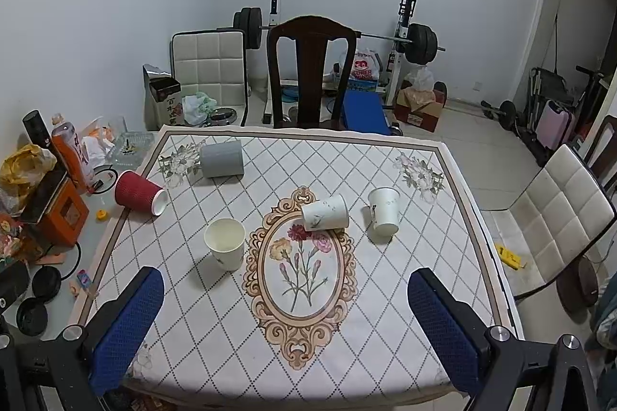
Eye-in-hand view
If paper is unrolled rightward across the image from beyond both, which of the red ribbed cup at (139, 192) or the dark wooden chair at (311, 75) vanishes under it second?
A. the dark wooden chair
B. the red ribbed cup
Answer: A
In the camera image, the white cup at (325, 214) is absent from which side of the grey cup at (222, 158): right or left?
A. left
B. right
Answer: A
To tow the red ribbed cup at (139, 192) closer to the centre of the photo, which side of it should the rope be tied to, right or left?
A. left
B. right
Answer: B
